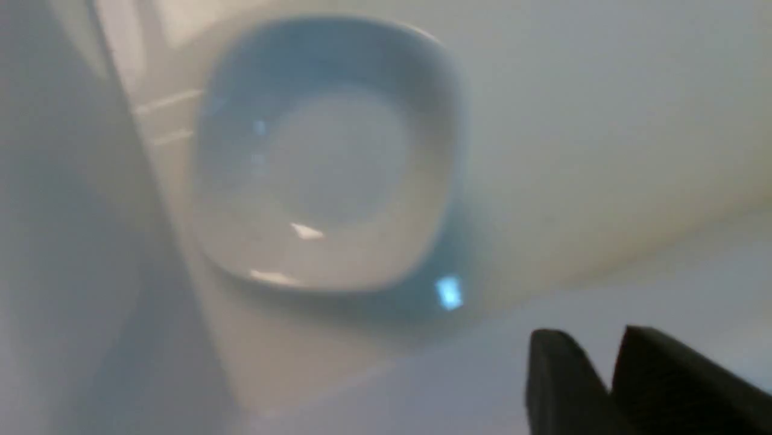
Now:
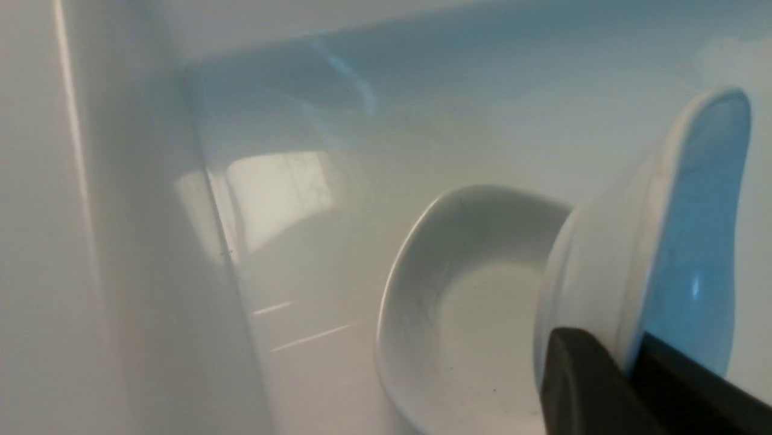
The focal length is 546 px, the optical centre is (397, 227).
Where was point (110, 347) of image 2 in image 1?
out of view
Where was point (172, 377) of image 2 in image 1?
[56, 177]
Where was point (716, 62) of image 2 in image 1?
out of view
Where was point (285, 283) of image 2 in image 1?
[146, 82]
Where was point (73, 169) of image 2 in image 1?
out of view
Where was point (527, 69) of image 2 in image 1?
out of view
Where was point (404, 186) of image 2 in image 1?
out of view
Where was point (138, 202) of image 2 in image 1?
out of view
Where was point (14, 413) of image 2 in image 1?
out of view
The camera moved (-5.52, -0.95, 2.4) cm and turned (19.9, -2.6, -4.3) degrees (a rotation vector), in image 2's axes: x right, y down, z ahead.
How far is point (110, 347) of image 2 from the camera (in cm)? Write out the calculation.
Same point in image 1: out of view, so can't triangulate
Depth: about 25.6 cm
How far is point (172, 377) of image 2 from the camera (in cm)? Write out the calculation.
Same point in image 1: (56, 177)
Lens distortion: small
Corrected for the turn = (56, 177) rotated by (-19.9, 2.6, 4.3) degrees = (80, 344)
Shift in x = 80 - 172 = -92 px
Pixels from centre = 80 - 397 = -317 px
Depth = (focal length * move right - pixels from centre * move ahead) / shift = (546 * (-5.52) - (-317) * 2.4) / (-92) = (-3013.92 - (-760.8)) / (-92) = -2253.12 / (-92) = 24.5 cm
